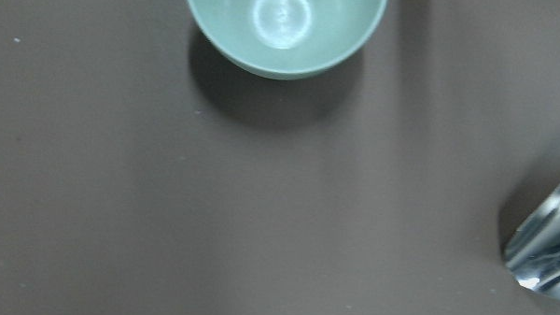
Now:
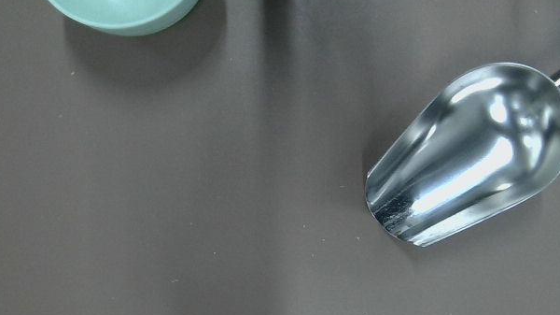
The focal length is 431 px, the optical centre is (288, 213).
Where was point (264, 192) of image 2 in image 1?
[400, 244]
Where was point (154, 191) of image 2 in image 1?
[285, 241]
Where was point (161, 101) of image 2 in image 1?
[293, 146]
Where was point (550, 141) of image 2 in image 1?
out of view
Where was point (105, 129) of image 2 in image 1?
[232, 174]
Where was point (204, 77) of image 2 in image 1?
[339, 123]
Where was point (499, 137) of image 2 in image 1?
out of view
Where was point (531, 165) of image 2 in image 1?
out of view
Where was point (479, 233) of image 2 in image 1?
out of view
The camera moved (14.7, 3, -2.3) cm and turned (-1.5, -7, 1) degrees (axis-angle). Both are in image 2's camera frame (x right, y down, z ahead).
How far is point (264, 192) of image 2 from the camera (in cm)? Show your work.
In image 1: (400, 244)
Lens distortion: small
Without the rotation = (400, 244) rotated by (1.5, 7, -1) degrees = (459, 231)
Parallax in x = 459 - 264 = 195 px
Pixels from centre = 459 - 288 = 171 px
Depth = (focal length * move right - pixels from centre * move ahead) / parallax = (431 * 14.7 - 171 * (-2.3)) / 195 = (6335.7 - (-393.3)) / 195 = 6729 / 195 = 34.5 cm
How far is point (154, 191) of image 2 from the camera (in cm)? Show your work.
In image 1: (285, 241)
Lens distortion: small
Without the rotation = (285, 241) rotated by (1.5, 7, -1) degrees = (338, 229)
Parallax in x = 338 - 154 = 184 px
Pixels from centre = 338 - 288 = 50 px
Depth = (focal length * move right - pixels from centre * move ahead) / parallax = (431 * 14.7 - 50 * (-2.3)) / 184 = (6335.7 - (-115)) / 184 = 6450.7 / 184 = 35.1 cm
